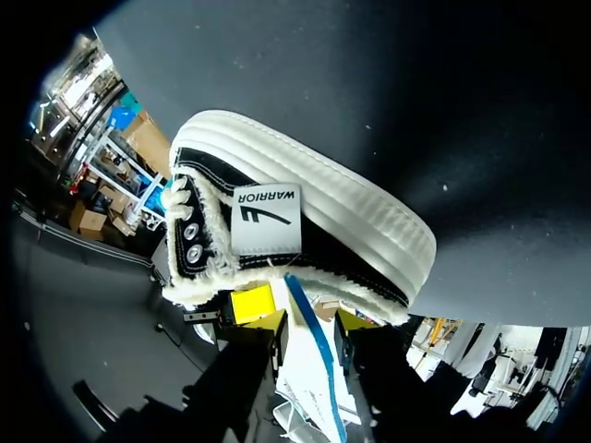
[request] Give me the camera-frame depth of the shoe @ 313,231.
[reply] Approximately 9.8 cm.
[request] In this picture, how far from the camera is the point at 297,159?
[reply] Its depth is about 10.2 cm.
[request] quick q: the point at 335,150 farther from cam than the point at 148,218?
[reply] Nope
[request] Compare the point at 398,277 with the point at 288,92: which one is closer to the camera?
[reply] The point at 288,92 is closer.
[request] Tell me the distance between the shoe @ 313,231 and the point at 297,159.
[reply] Estimated: 4.1 cm.
